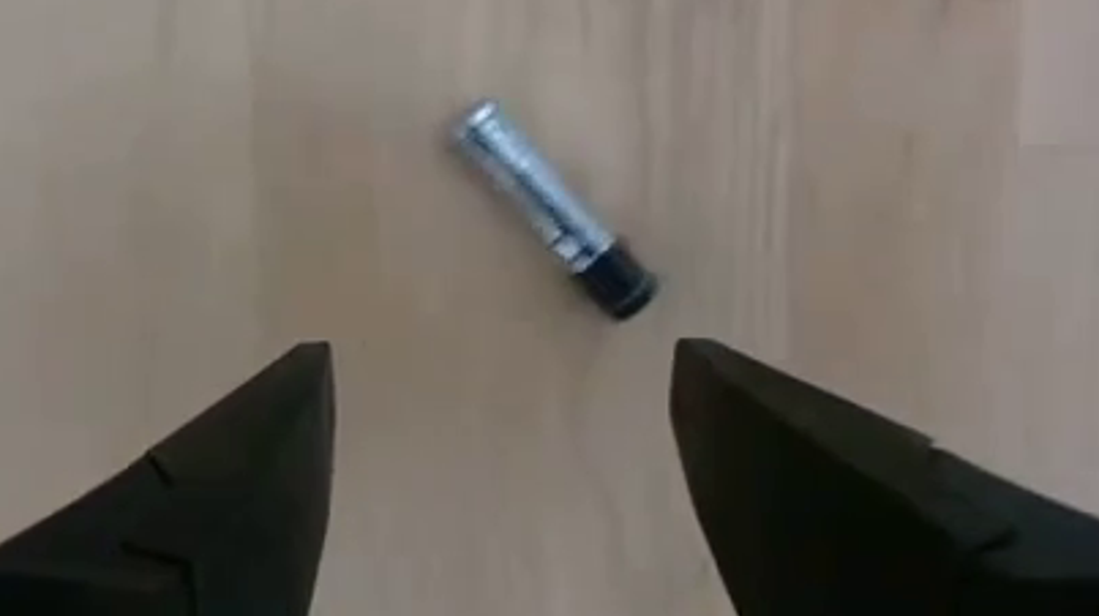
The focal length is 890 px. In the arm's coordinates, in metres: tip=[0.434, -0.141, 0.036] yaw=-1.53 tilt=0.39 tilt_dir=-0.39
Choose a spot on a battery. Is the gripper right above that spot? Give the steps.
Battery: at (494, 145)
Spot straight below the gripper: (450, 335)
Gap right in the image ≈ 0.006 m
Gap up in the image ≈ 0.031 m
Image right, in the arm's axes = (cos(yaw), sin(yaw)) = (cos(-1.53), sin(-1.53)) = (0.041, -0.999)
Image up, in the arm's axes = (-sin(yaw), cos(yaw)) = (0.999, 0.041)
Move = gap right * image right + gap up * image up = 0.006 * (0.041, -0.999) + 0.031 * (0.999, 0.041) = (0.031, -0.005) m
Goal = tip + move = (0.434, -0.141) + (0.031, -0.005) = (0.465, -0.146) m
Length of the move = sqrt(0.031^2 + (-0.005)^2) = 0.031 m
Lined up (within 0.02 m)? 0.031 >= 0.02, so no
